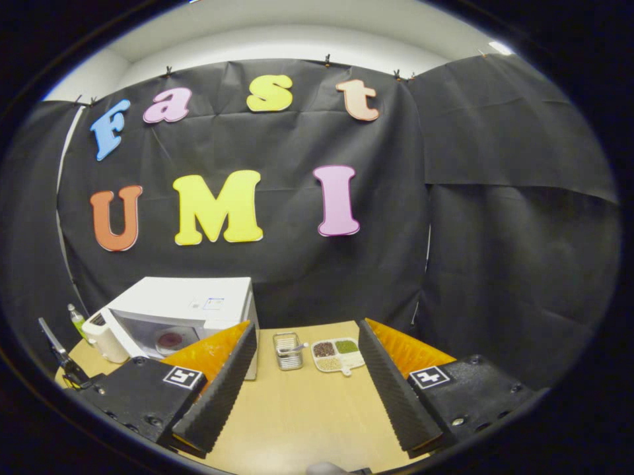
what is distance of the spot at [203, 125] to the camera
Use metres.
0.626
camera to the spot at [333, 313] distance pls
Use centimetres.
86.8
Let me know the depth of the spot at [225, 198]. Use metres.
0.716
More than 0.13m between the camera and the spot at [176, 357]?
no
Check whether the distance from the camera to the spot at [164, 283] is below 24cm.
no
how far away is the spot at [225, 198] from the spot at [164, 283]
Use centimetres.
40.9
